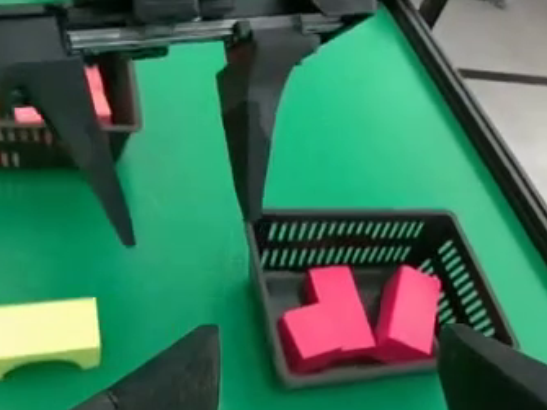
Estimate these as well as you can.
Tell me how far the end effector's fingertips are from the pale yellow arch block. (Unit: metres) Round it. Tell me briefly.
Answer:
roughly 0.20 m
